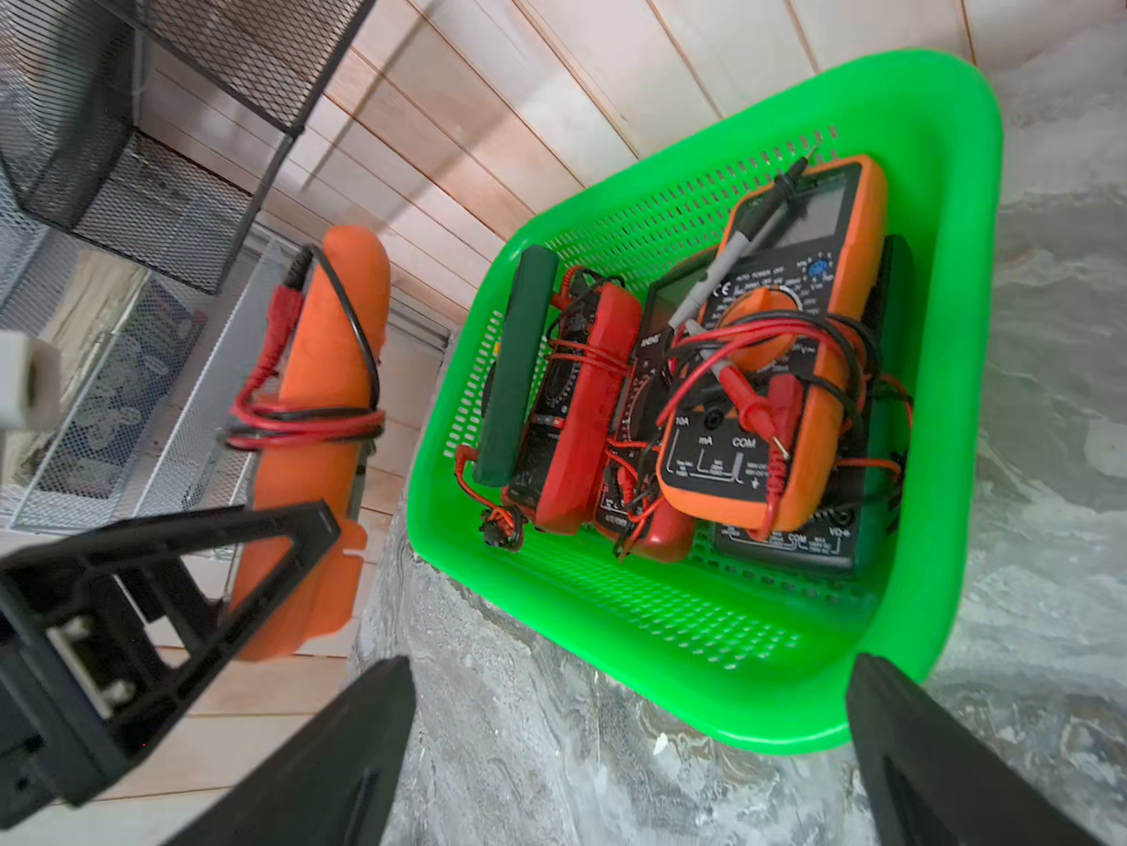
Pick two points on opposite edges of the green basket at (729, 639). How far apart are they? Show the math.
Actual span ≈ 27.0 cm
Edge pixels: (669, 711), (726, 119)
Span in pixels = √((726 - 669)² + (711 - 119)²) = 595 px
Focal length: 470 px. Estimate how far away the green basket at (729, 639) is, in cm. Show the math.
Depth = focal length · actual span / span in pixels = 470 · 27.0 / 595 = 21.3 cm
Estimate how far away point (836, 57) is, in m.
0.31
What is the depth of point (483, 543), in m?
0.33
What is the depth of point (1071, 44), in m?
0.25
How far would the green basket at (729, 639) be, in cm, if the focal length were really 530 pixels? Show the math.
Depth = focal length · actual span / span in pixels = 530 · 27.0 / 595 = 24.1 cm
